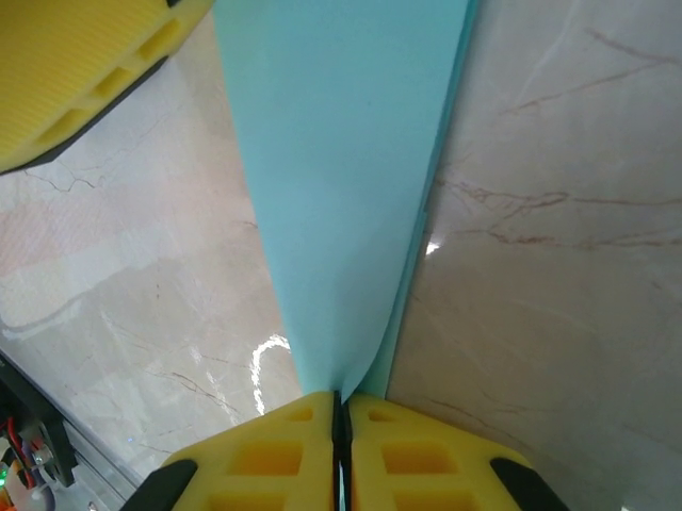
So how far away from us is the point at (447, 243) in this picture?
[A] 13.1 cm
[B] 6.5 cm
B
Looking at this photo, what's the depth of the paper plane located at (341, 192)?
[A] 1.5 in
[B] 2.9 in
B
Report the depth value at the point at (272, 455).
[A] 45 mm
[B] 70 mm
B
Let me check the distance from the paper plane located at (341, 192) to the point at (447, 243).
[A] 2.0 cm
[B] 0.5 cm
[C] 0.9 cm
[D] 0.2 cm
A
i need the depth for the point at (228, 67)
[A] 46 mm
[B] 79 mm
B
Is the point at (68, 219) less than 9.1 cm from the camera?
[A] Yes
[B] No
B
